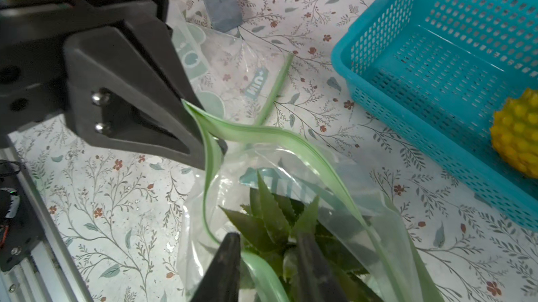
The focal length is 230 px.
How far is the green zip strip at (213, 127) from the end effector fingertips?
(A) 0.059m
(B) 0.103m
Answer:
A
